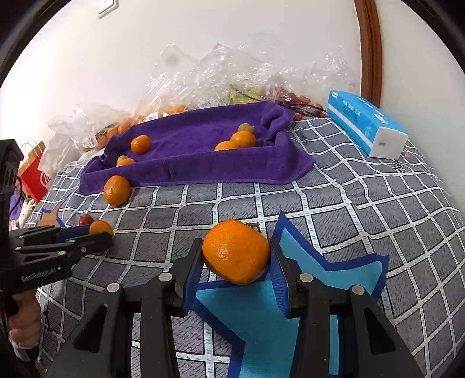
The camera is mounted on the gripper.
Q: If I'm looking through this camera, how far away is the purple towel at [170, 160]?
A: 20.3cm
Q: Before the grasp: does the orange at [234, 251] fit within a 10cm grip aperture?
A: Yes
